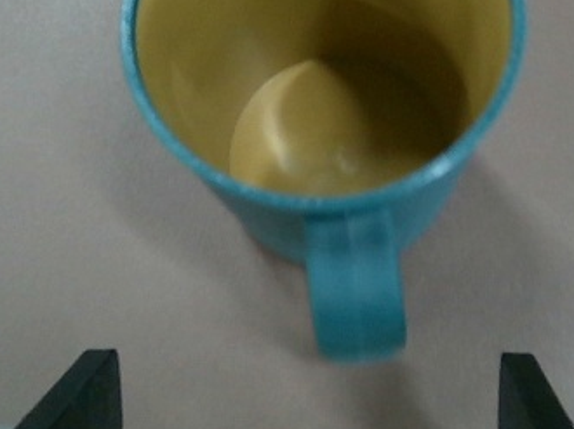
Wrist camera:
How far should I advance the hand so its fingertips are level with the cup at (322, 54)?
0.077 m forward.

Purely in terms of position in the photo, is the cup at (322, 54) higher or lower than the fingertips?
Higher.

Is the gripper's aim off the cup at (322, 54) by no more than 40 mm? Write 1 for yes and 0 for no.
0

